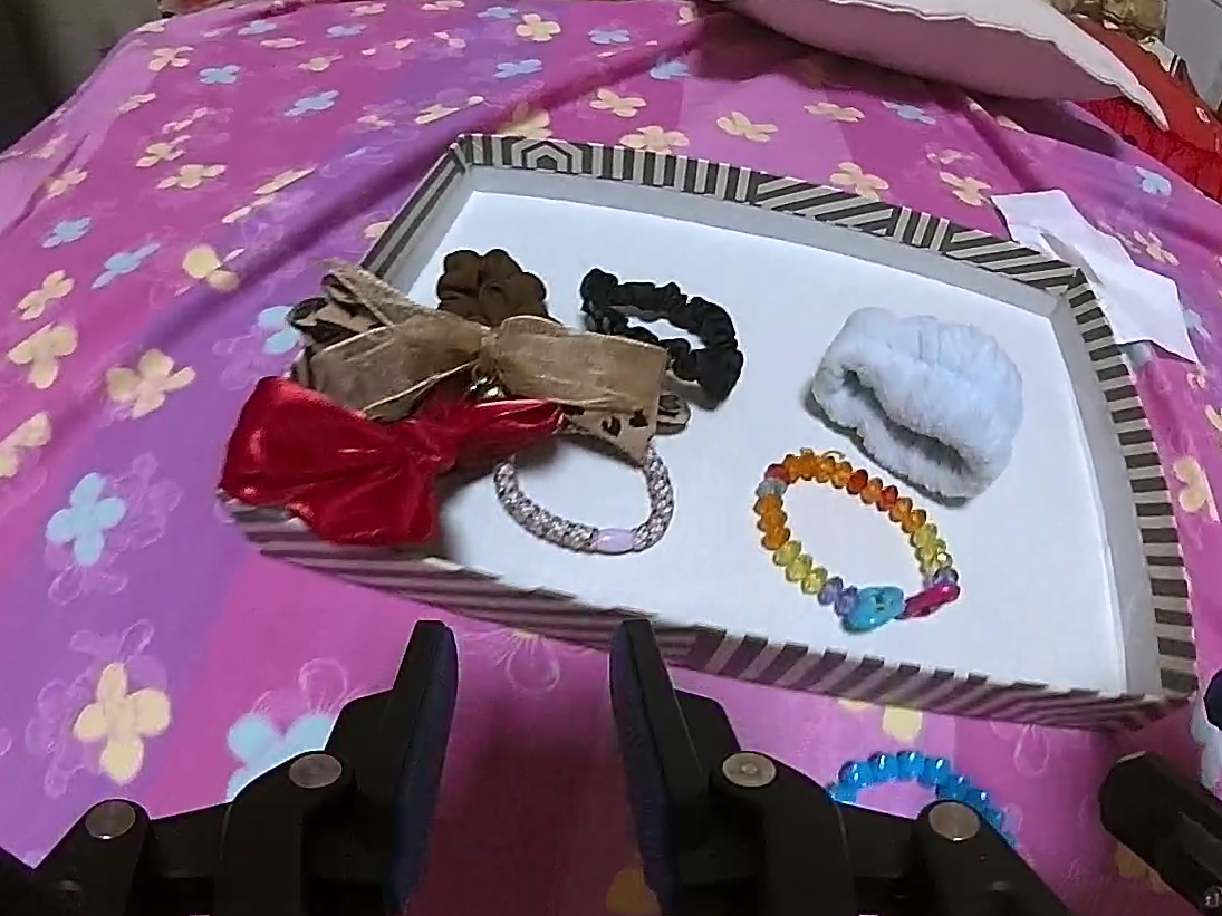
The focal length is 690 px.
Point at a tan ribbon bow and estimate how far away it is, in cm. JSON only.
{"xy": [396, 347], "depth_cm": 21.5}
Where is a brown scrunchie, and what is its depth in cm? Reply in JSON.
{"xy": [489, 287], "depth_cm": 26.0}
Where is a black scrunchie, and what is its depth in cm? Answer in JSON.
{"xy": [606, 301], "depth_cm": 25.6}
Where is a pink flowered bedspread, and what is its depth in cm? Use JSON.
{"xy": [61, 629], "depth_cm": 20.4}
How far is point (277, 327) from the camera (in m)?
0.290
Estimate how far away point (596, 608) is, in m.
0.171
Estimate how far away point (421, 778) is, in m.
0.085
